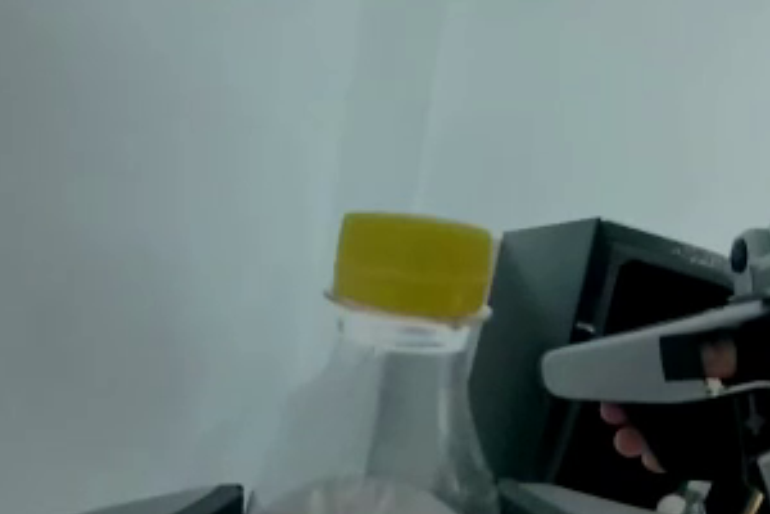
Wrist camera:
From one end to the other, the yellow cap at (x=411, y=268) is roughly 2.7 centimeters.
From the image, the width of the yellow cap at (x=411, y=268) is estimated at 1.6 centimeters.
Seen from the camera, the yellow cap at (x=411, y=268) lies at a depth of 6.1 centimeters.
